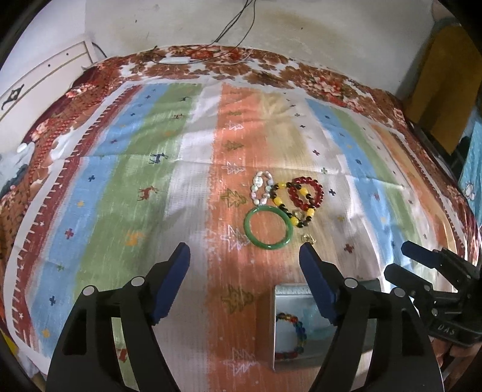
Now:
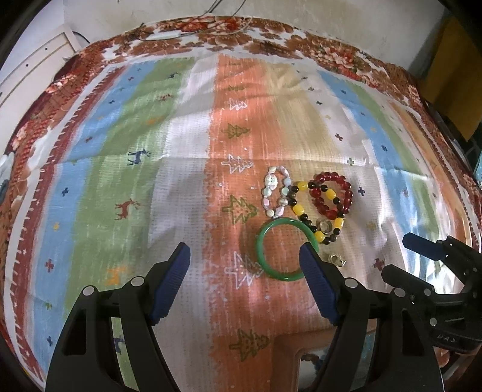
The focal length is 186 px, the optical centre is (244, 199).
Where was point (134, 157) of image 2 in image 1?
[155, 158]
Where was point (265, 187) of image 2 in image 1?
[253, 184]
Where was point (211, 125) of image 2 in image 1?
[215, 140]
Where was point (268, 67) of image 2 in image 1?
[263, 96]
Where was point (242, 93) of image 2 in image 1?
[240, 117]
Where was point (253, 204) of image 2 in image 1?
[244, 195]
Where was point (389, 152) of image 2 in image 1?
[363, 165]
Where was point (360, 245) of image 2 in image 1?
[331, 231]
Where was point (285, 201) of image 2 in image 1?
[268, 195]
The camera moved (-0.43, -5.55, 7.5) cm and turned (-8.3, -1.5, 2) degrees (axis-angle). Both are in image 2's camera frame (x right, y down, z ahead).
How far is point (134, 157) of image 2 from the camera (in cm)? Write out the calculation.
Same point in image 1: (155, 158)
Lens distortion: too large to triangulate
Depth: about 22.9 cm
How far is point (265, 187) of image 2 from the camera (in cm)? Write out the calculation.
Same point in image 1: (253, 184)
Lens distortion: small
With the camera's turn undone = (253, 184) rotated by (8.3, 1.5, -2) degrees = (257, 156)
Parallax in y = 156 - 187 = -31 px
Pixels from centre = 156 - 199 = -43 px
Depth = (focal length * move down - pixels from centre * move ahead) / parallax = (186 * (-5.55) - (-43) * 7.5) / (-31) = (-1032.3 - (-322.5)) / (-31) = -709.8 / (-31) = 22.9 cm
